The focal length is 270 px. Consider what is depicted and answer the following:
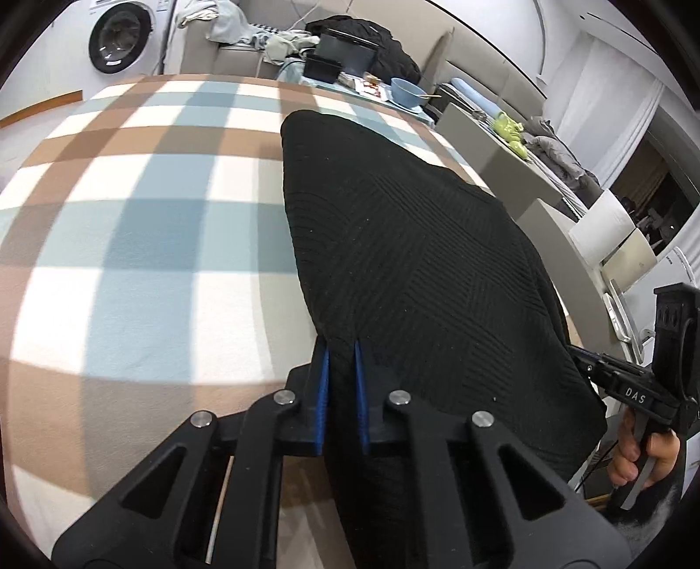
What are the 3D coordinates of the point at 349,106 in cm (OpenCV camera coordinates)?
(0.3, -33.6, 42.8)

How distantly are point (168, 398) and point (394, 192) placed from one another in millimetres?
214

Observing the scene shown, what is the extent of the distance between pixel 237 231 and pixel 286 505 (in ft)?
0.508

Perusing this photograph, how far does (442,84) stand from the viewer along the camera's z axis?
2.004 metres

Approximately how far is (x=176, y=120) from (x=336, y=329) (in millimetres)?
281

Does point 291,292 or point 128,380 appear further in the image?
point 291,292

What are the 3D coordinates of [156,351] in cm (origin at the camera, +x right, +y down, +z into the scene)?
(-9.0, 3.2, 9.9)

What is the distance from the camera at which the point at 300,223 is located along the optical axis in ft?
0.526

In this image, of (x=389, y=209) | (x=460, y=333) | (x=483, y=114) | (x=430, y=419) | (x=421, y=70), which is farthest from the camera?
(x=421, y=70)

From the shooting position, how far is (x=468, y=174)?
44.1cm

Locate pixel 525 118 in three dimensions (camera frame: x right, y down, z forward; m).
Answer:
(2.484, -2.280, 2.621)

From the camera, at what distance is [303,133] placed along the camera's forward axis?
21.4 cm

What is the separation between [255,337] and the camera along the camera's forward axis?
0.412 ft

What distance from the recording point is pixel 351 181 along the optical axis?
197 mm

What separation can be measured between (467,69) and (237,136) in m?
3.182

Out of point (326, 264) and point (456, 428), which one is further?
point (326, 264)

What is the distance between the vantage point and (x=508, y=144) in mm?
700

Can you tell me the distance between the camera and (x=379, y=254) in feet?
0.566

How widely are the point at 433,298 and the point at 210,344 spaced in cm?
13.9

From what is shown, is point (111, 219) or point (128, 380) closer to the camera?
point (128, 380)

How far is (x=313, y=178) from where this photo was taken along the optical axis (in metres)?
0.183

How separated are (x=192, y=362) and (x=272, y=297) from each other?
2.19 inches

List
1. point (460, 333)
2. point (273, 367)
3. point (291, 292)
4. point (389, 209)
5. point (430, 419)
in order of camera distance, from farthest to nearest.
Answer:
point (389, 209) > point (460, 333) > point (291, 292) > point (273, 367) > point (430, 419)
